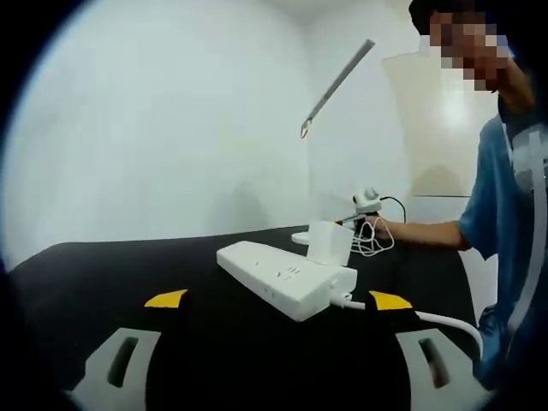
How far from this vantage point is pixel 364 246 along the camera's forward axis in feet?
1.341

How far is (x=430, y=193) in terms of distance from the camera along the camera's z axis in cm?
53.7

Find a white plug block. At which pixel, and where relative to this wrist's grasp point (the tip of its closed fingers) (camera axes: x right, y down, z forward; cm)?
(330, 242), offset (6.1, -1.4, 7.3)

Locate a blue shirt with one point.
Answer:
(492, 205)

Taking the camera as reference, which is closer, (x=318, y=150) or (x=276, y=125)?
(x=276, y=125)

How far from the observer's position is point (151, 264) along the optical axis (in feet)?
0.856

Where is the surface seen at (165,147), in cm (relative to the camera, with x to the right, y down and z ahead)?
(-36.9, -20.6, 48.4)

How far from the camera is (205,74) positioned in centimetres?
53.7

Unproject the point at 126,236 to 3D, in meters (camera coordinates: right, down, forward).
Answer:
(-0.469, 0.080, 0.408)

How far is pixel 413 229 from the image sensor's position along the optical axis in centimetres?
38.5

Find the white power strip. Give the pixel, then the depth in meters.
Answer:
[282,278], 0.176 meters

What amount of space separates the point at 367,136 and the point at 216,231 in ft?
2.582

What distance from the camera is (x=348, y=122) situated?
0.814 metres

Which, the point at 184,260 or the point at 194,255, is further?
the point at 194,255

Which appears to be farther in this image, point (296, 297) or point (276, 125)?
point (276, 125)

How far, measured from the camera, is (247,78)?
663mm

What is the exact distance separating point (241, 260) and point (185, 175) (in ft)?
1.428

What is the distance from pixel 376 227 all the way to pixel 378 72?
801 mm

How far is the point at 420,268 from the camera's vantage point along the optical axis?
0.742 feet

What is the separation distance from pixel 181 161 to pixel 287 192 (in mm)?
479
